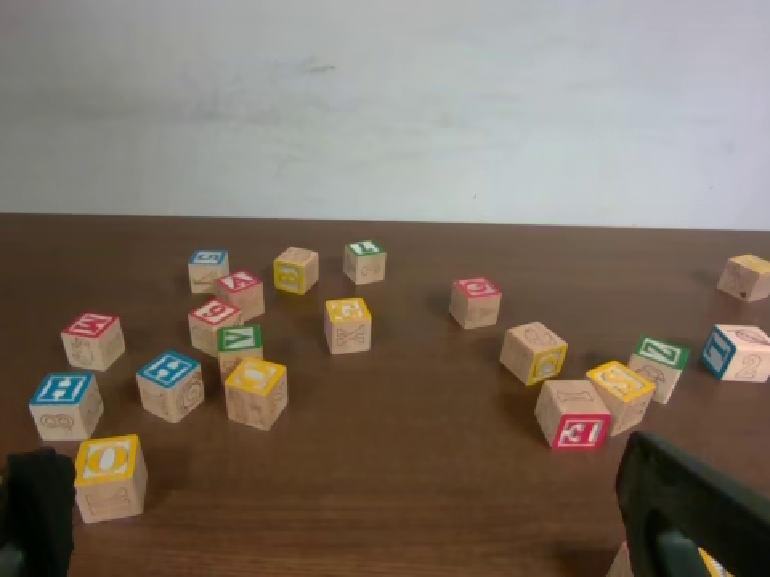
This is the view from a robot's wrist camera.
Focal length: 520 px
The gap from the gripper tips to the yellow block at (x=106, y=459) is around 218 millimetres.
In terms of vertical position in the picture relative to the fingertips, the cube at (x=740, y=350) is further up.
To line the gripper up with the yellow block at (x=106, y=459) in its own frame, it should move 116 millimetres left and 127 millimetres down.
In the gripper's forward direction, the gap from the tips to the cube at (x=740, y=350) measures 237 millimetres.
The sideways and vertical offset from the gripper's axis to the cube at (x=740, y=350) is 289 millimetres right and 126 millimetres down.
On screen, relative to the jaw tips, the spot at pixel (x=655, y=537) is lower.
